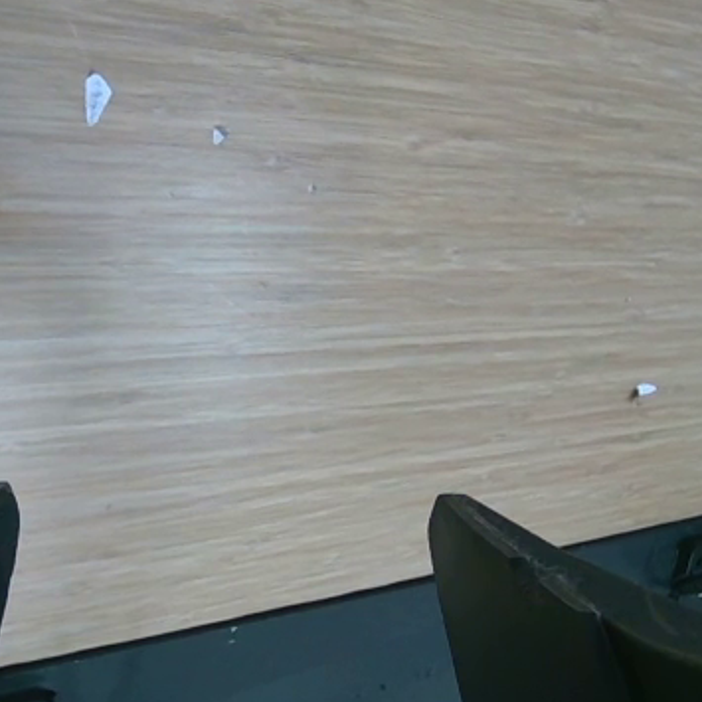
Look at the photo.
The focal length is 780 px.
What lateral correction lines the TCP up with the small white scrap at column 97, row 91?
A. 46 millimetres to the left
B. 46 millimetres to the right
A. 46 millimetres to the left
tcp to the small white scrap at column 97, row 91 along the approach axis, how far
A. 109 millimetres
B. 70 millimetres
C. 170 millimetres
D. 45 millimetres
C. 170 millimetres
